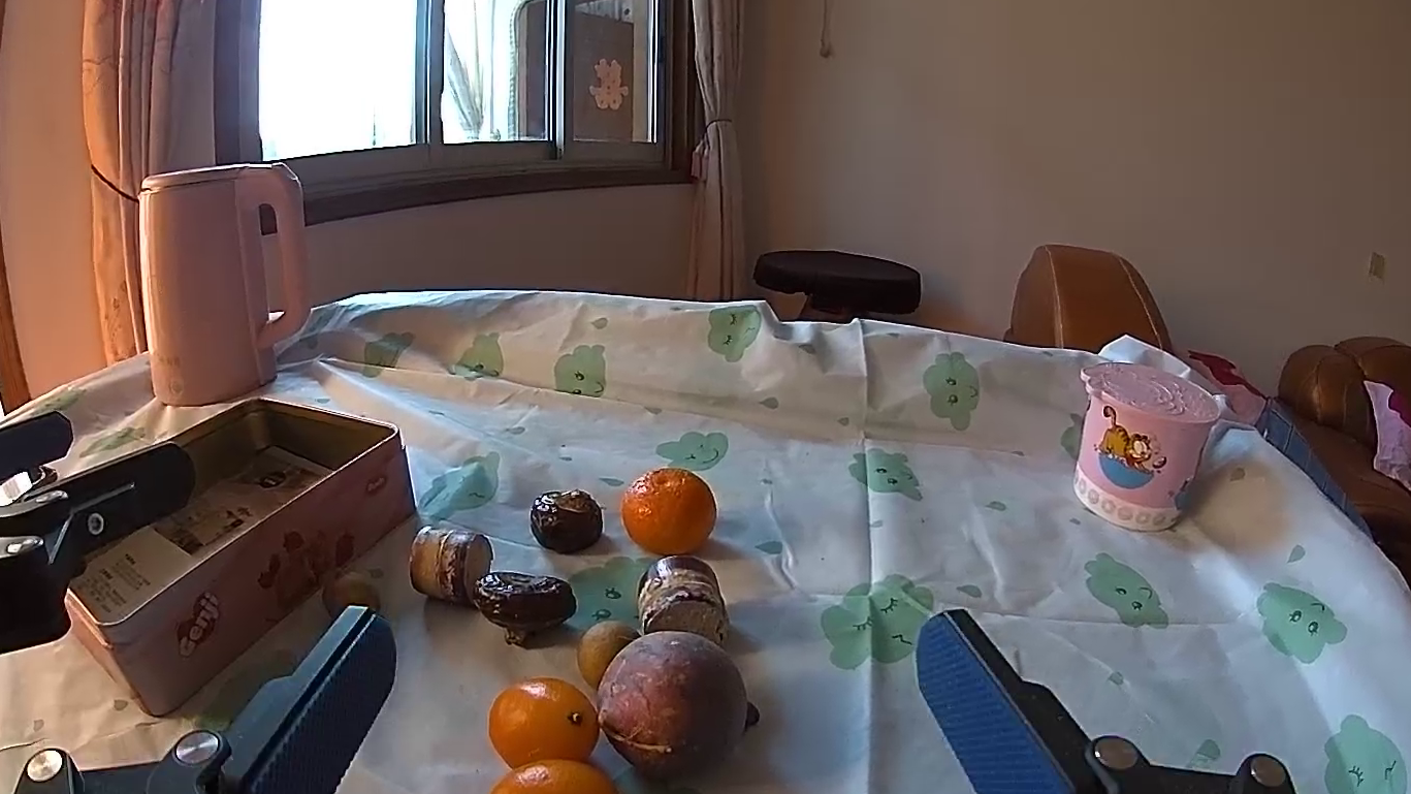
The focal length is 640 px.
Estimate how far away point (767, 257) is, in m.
2.238
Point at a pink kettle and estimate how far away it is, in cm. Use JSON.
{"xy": [213, 330], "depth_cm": 46.8}
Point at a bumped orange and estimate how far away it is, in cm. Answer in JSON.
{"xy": [666, 503], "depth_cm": 29.8}
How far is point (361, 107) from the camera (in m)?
1.301
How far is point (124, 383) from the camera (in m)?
0.473
